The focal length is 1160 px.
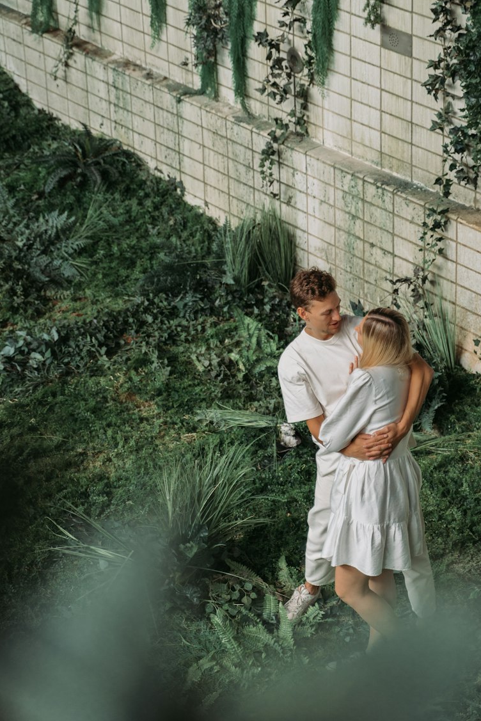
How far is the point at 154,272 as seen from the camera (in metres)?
7.91

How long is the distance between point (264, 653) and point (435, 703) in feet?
2.65

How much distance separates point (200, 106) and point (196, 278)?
1.31 m

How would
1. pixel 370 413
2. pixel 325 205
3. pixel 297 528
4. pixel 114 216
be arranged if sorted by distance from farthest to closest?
pixel 114 216 → pixel 325 205 → pixel 297 528 → pixel 370 413

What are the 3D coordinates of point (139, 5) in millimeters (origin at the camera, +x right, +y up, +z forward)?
(-765, 2675, 8645)

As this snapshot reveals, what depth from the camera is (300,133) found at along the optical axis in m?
7.58

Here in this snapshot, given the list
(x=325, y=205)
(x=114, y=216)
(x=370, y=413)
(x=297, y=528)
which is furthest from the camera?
(x=114, y=216)

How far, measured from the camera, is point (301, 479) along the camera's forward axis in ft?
20.3

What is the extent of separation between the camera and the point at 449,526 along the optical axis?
5719mm

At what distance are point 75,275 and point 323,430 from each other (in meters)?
3.90

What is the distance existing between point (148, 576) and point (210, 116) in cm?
388

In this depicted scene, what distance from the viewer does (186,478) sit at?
5.82 meters

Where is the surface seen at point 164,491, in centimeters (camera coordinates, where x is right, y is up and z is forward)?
(-38, -65, 579)

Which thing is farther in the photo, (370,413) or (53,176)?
(53,176)

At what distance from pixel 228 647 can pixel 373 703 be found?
0.68 m

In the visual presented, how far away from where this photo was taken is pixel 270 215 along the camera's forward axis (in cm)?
776

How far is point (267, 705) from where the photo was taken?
492cm

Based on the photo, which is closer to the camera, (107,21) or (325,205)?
(325,205)

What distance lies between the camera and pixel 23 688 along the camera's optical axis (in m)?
5.09

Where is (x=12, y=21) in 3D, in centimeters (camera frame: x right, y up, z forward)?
(-200, 297, 1008)

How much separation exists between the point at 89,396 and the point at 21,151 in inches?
139

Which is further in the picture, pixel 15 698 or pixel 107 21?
pixel 107 21

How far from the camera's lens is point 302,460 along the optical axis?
6.30 metres
